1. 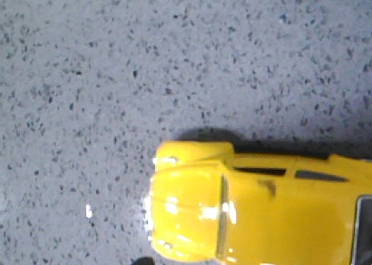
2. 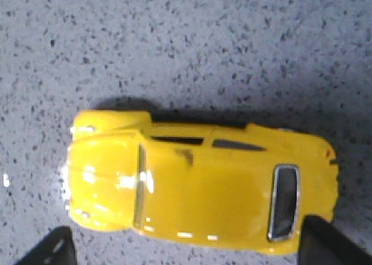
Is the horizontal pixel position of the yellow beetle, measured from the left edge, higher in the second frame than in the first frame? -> no
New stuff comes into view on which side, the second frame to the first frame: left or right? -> left
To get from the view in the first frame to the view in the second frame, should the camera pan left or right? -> right
